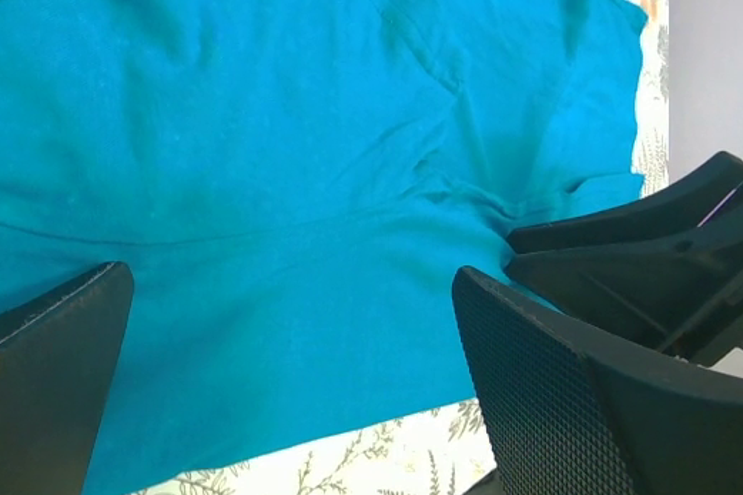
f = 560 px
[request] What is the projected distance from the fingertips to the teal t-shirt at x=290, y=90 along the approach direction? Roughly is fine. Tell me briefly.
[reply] Around 0.08m forward.
